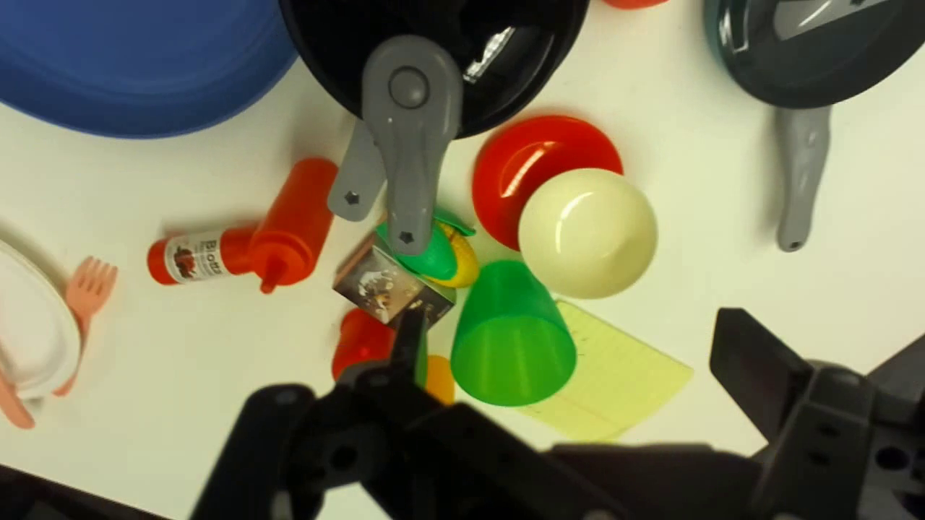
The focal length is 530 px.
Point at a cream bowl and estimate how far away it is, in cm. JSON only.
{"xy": [589, 232], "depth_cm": 33.5}
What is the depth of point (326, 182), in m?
0.32
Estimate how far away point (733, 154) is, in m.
0.34
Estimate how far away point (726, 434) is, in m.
0.48
